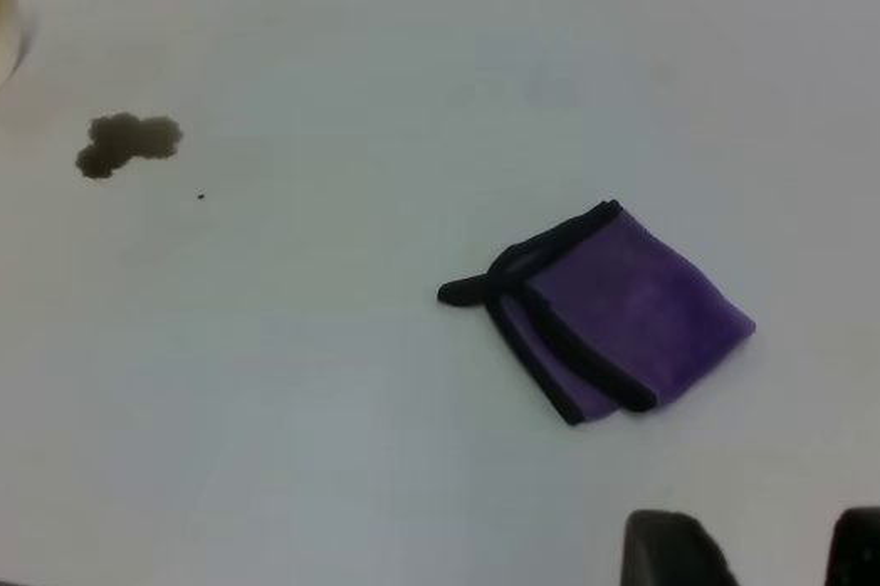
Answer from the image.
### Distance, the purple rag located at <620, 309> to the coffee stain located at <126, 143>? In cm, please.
They're about 30.7 centimeters apart.

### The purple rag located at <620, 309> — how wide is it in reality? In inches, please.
4.7 inches, roughly.

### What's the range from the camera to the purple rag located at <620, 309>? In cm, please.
It's 54.9 centimeters away.

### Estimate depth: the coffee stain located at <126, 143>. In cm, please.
Looks like 62.0 centimeters.

